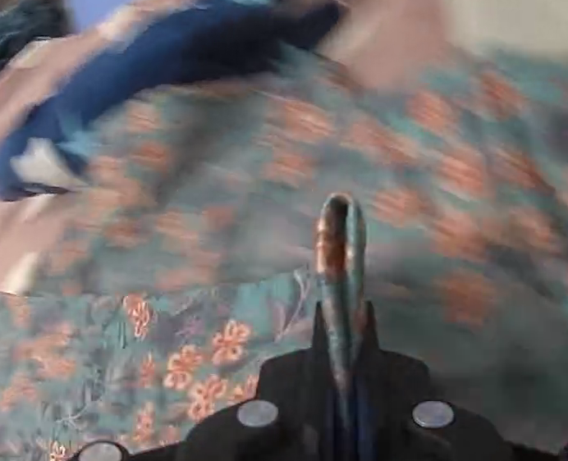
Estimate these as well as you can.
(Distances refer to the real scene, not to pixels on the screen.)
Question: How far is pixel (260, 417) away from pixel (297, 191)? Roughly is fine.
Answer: 155 mm

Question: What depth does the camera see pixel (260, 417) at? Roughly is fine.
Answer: 78 mm

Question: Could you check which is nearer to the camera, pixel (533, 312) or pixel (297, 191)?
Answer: pixel (533, 312)

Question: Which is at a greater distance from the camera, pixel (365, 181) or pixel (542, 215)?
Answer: pixel (365, 181)

